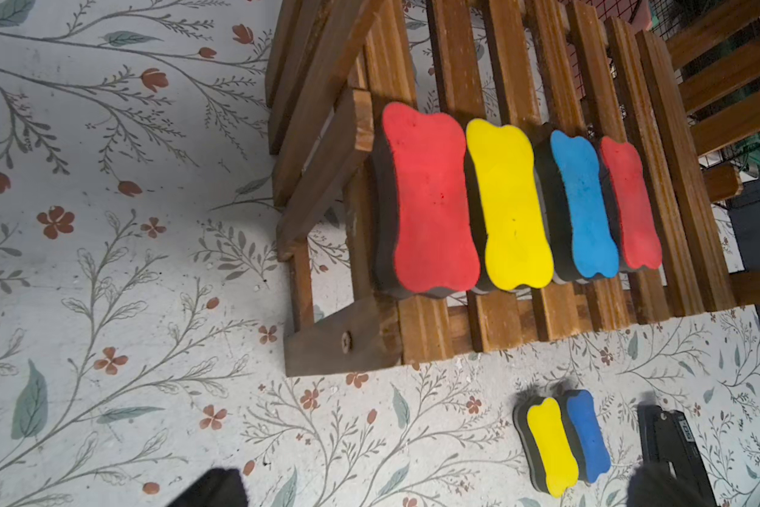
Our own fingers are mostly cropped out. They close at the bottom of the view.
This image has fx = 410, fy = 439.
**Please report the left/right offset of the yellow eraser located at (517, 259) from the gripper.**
For the yellow eraser located at (517, 259): 0.036 m right.

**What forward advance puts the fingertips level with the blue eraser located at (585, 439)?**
0.188 m more.

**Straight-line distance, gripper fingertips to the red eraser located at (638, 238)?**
Around 0.167 m to the red eraser located at (638, 238).

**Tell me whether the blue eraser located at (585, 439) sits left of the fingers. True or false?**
False.

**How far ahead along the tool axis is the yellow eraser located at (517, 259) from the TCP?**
It's 0.088 m.

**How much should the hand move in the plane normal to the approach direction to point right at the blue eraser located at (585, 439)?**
The alignment correction needed for the blue eraser located at (585, 439) in the gripper's own frame is 0.137 m right and 0.207 m down.

